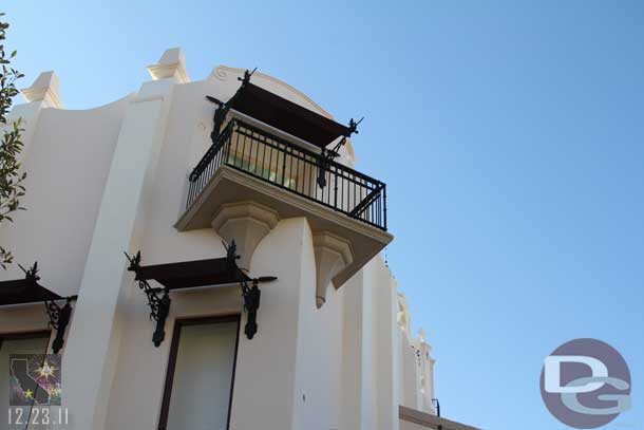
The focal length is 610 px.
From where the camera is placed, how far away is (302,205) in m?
9.64

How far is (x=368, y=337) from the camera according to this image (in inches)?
462

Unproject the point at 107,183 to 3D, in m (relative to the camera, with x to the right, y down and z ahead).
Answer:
(-3.73, -0.55, 10.66)

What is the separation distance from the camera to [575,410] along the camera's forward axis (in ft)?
40.5

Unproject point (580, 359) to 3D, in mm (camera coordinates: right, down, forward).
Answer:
(5376, 3012, 12781)

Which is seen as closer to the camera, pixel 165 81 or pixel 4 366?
pixel 4 366

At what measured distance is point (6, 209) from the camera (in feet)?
37.1

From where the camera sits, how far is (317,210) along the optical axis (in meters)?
9.76

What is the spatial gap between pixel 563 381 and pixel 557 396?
1.12 ft

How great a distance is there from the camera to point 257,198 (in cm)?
942

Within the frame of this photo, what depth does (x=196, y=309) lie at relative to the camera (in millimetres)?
9234

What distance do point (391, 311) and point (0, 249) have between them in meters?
7.97

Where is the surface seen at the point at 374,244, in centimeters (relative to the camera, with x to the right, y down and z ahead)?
(88, 50, 1034)

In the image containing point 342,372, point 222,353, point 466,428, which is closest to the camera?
point 222,353

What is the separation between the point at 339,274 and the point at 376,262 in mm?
3137

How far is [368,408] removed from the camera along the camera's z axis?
11.0 m

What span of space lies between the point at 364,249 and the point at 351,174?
4.49 feet

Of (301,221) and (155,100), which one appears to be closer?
(301,221)

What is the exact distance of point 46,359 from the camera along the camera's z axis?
9.41 m

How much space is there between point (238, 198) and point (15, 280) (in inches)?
148

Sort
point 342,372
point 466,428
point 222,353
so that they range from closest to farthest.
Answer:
point 222,353 < point 342,372 < point 466,428

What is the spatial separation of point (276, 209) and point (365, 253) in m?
1.89

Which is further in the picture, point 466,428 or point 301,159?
point 466,428
